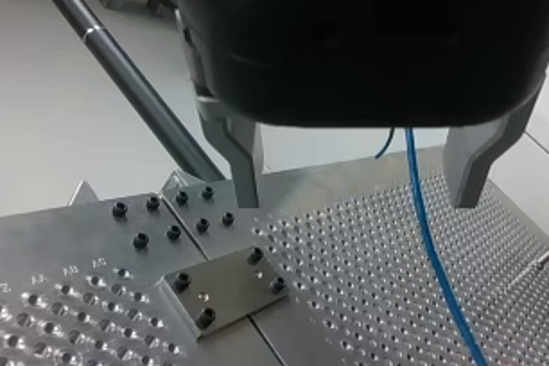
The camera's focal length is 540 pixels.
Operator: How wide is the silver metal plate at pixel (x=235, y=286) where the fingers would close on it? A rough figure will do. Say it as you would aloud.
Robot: five centimetres
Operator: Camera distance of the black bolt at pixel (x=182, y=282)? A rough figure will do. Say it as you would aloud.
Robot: thirty-seven centimetres
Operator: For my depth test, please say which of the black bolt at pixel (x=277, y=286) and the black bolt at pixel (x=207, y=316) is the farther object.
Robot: the black bolt at pixel (x=277, y=286)
